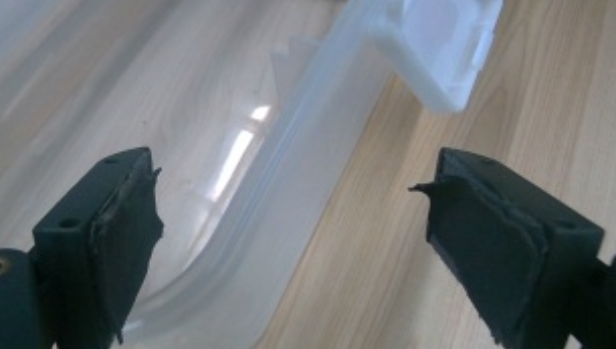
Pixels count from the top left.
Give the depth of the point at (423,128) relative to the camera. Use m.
Around 0.232 m

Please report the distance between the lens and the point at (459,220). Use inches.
Around 3.7 in

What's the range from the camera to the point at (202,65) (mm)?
Around 264 mm

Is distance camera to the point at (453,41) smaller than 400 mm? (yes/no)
Yes

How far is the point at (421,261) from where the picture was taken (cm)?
Around 19.7 cm

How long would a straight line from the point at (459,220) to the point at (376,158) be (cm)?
Around 13.3 cm

